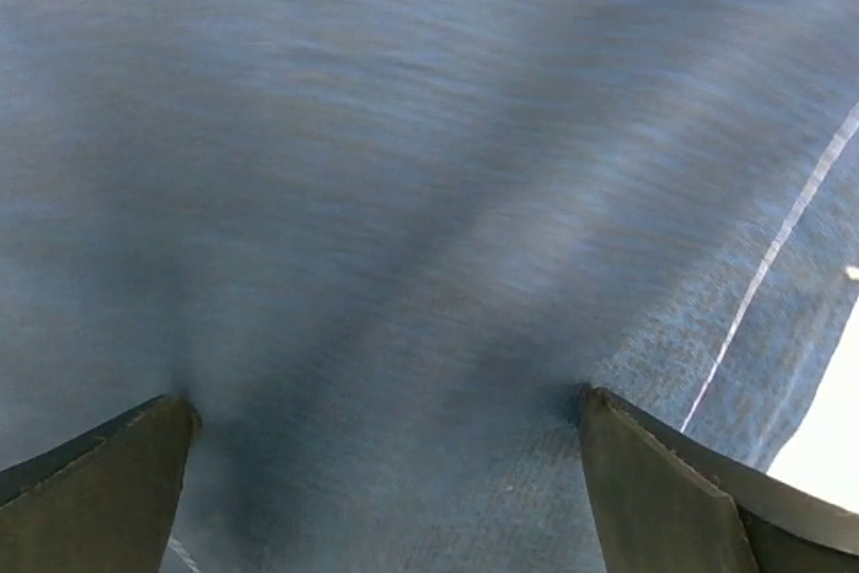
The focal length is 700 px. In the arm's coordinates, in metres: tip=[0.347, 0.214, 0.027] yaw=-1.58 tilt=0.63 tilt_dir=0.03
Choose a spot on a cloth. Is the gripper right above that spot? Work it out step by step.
Cloth: at (357, 169)
Going straight down, the gripper lands at: (381, 407)
Offset right in the image ≈ -0.002 m
Offset up in the image ≈ 0.050 m
Image right, in the arm's axes = (cos(yaw), sin(yaw)) = (cos(-1.58), sin(-1.58)) = (-0.009, -1.000)
Image up, in the arm's axes = (-sin(yaw), cos(yaw)) = (1.000, -0.009)
Move = offset right × image right + offset up × image up = -0.002 × (-0.009, -1.000) + 0.050 × (1.000, -0.009) = (0.050, 0.002) m
Target = tip + move = (0.347, 0.214) + (0.050, 0.002) = (0.397, 0.216) m
Distance to move = √(0.050² + 0.002²) = 0.050 m
Lined up (within 0.02 m)? 0.050 ≥ 0.02, so no
